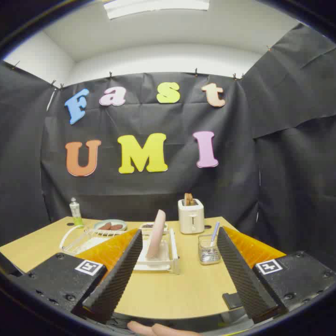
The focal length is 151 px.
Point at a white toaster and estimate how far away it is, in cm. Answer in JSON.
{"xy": [191, 215], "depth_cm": 70.7}
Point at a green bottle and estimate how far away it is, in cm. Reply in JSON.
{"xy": [76, 212], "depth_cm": 69.1}
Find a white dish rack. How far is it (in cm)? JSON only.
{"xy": [159, 261], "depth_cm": 35.7}
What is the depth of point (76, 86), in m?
0.927
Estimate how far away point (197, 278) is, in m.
0.331
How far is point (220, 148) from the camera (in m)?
1.100
